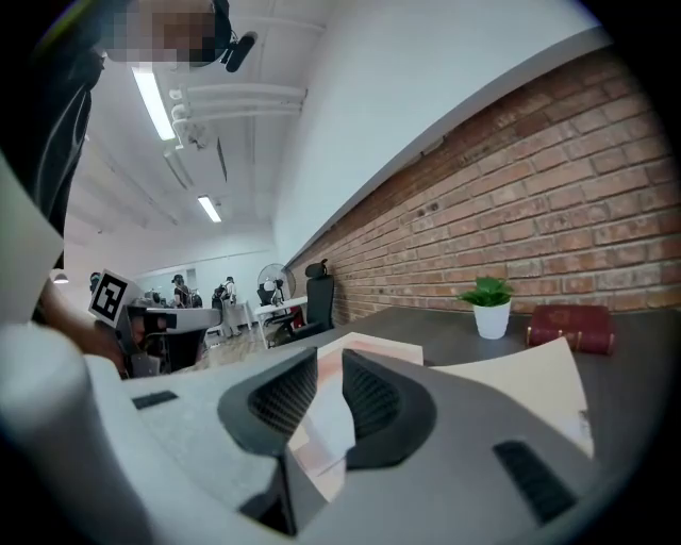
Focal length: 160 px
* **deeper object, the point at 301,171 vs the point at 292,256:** The point at 292,256.
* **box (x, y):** 383,344
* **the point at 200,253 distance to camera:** 366.5 cm.
